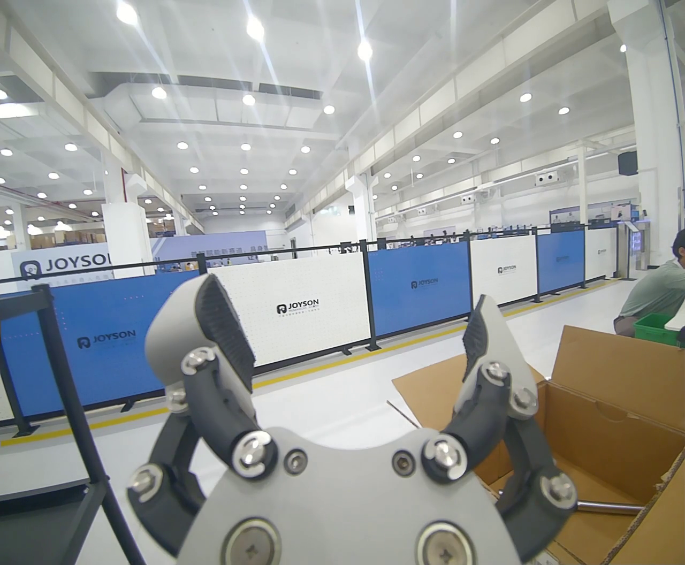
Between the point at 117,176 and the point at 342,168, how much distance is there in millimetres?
5594

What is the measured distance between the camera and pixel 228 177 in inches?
293.45

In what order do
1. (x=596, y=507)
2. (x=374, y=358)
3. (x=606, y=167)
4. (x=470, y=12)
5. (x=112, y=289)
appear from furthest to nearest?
(x=606, y=167) → (x=470, y=12) → (x=374, y=358) → (x=112, y=289) → (x=596, y=507)

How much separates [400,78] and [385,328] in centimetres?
590.2

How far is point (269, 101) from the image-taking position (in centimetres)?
551.8

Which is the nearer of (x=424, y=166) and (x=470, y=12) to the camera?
(x=470, y=12)

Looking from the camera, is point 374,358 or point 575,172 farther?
point 575,172

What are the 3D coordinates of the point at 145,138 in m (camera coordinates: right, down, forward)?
(-4.866, -3.416, 5.755)

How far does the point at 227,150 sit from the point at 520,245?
7203 millimetres

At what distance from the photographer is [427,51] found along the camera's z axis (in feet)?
16.547

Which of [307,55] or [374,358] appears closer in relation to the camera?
[374,358]

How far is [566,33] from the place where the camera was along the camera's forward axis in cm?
416.6

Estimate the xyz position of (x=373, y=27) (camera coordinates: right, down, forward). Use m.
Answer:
(0.415, -4.673, 4.409)

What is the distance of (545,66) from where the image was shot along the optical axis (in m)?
5.043

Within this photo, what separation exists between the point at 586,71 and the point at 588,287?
527.2cm

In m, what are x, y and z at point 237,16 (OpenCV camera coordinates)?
(-1.819, -4.289, 3.795)

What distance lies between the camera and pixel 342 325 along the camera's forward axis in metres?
2.604

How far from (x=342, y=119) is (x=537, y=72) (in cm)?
456.8

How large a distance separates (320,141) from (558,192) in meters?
6.428

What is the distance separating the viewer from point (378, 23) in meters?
4.343

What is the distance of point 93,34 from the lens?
347.7cm

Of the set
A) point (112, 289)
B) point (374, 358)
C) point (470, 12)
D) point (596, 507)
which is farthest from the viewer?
point (470, 12)

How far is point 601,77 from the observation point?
5199 millimetres
